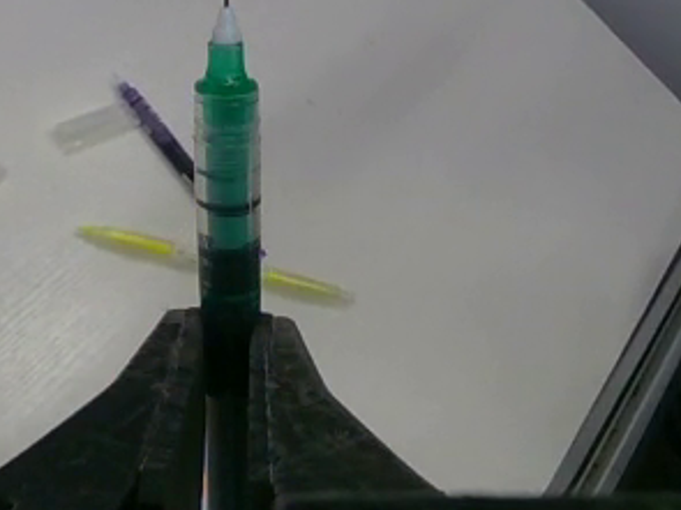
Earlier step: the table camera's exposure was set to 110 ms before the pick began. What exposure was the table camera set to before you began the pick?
110 ms

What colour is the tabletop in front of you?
white

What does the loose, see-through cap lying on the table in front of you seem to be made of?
It seems to be made of clear plastic.

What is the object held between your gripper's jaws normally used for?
writing or drawing

The surface at (575, 365) and the surface at (238, 102): which is further from the camera?
the surface at (575, 365)

Give me the direct distance from the green pen near (229, 160) to the surface at (155, 296). No need to be exact. Say it as you would aloud.
thirty centimetres

